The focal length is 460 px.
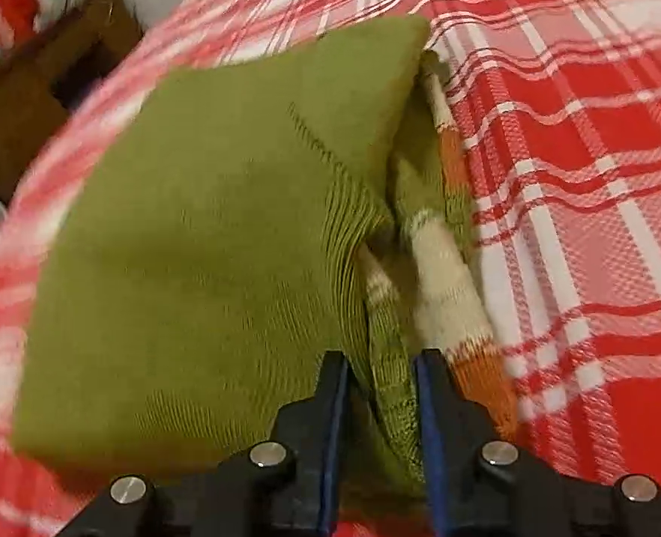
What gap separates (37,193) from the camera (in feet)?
1.484

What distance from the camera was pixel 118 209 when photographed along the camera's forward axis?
190 millimetres

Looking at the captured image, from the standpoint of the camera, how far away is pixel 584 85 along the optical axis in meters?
0.192

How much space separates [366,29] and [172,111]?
117 mm

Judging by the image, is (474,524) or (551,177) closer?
(474,524)

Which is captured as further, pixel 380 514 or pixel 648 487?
pixel 380 514

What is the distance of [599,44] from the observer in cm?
20.9

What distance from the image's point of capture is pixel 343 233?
13.4 centimetres

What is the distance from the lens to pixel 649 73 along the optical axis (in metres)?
0.178

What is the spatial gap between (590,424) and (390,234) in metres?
0.082

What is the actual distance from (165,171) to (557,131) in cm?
17.6

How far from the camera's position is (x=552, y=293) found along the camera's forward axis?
13.9 cm

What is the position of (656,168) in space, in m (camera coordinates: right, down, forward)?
(0.128, -0.039, 0.146)

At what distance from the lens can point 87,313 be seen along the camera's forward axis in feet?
0.551

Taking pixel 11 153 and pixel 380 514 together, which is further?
pixel 11 153

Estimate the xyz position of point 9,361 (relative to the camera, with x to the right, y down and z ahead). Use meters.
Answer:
(-0.232, 0.069, 0.268)

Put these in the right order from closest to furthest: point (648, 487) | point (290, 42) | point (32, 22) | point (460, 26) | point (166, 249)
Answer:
point (648, 487) → point (166, 249) → point (460, 26) → point (290, 42) → point (32, 22)

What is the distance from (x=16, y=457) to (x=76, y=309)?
127mm

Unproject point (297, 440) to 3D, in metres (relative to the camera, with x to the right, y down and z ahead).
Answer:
(-0.007, 0.033, 0.085)

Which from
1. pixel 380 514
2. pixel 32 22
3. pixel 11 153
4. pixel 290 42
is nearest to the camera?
pixel 380 514

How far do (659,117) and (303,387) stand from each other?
187 mm

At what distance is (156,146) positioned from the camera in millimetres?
218

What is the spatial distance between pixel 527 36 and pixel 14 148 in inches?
66.57
